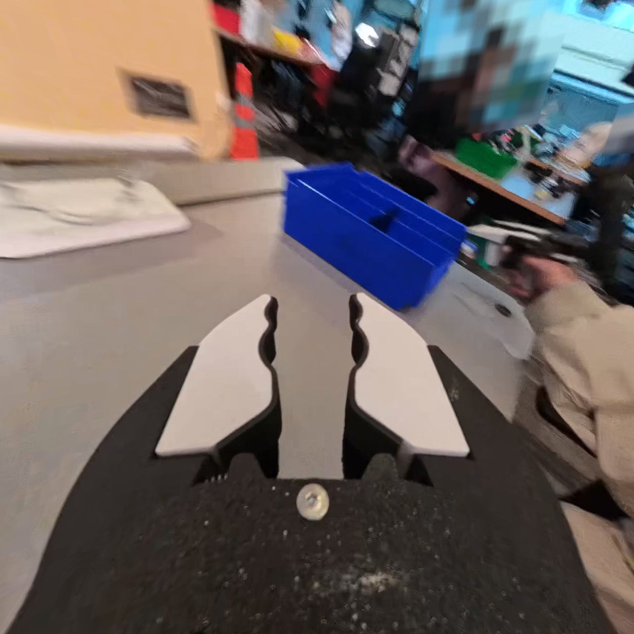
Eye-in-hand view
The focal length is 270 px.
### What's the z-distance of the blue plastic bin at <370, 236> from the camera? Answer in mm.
385

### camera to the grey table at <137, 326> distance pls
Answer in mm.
282

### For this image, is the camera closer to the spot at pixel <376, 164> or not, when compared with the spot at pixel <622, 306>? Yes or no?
no

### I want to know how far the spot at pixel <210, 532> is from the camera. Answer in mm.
45

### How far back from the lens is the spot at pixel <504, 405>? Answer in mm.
352

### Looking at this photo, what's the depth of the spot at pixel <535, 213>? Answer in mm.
1432

